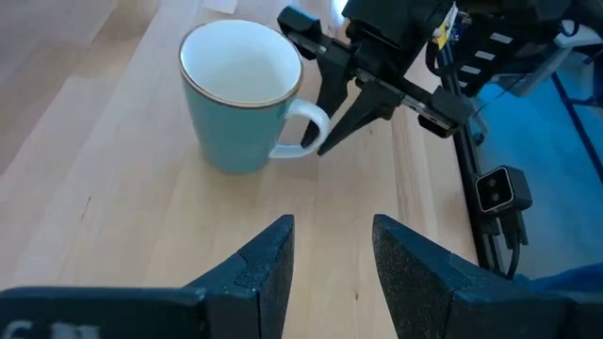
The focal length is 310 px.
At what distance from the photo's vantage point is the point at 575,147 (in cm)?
187.1

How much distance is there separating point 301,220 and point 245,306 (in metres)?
0.265

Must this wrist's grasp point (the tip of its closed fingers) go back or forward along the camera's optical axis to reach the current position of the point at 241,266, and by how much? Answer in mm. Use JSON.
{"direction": "back", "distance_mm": 43}

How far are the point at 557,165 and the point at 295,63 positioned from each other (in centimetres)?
211.0

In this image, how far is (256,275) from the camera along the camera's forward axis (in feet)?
0.207

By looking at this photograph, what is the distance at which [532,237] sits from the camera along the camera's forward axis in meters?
1.447

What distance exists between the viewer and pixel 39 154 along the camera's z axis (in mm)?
284

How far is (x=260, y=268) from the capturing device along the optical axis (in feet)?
0.216

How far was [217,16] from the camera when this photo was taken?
16.95 inches

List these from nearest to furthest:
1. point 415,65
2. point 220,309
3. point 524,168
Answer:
point 220,309
point 415,65
point 524,168

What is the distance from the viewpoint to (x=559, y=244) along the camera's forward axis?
1464 mm

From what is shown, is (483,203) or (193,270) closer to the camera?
(193,270)

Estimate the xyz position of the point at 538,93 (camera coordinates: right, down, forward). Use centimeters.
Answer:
(160.6, -54.1, 206.8)

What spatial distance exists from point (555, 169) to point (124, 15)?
2.151 m

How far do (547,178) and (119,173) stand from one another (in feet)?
6.771

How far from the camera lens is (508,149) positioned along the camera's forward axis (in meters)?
1.715

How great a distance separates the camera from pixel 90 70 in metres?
0.340

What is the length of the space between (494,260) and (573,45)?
3.531ft

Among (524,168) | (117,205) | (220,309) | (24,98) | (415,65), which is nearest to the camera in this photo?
(220,309)

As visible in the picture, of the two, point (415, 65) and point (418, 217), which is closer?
point (418, 217)

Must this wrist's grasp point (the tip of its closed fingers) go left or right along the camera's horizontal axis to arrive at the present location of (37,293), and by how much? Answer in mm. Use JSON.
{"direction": "left", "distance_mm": 41}

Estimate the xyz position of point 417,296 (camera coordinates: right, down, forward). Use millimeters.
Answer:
(27, 29, 72)

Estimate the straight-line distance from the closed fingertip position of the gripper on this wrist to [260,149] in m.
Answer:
0.185

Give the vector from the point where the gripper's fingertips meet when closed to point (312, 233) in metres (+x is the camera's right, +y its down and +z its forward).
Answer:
(-0.002, 0.042, 0.201)

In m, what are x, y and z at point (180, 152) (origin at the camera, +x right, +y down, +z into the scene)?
(-0.130, -0.021, 0.319)

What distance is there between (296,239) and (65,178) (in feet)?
0.732

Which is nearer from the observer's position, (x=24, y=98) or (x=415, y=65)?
(x=24, y=98)
